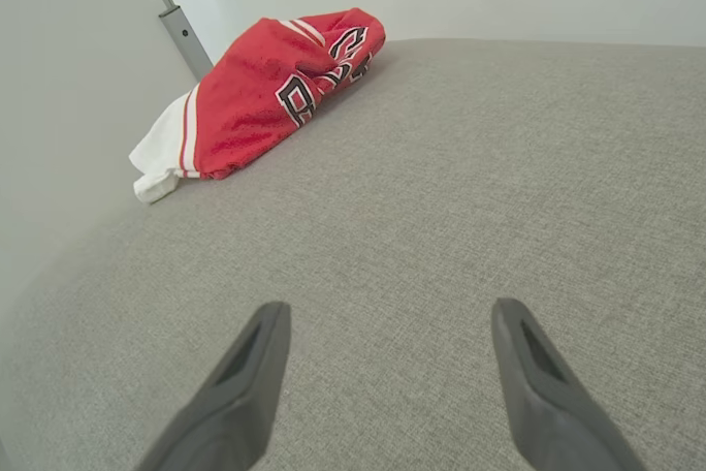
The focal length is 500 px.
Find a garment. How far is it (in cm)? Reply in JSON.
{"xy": [299, 58], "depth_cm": 37.5}
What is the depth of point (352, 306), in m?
0.241
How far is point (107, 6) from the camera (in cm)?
87.3
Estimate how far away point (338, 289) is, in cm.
25.3
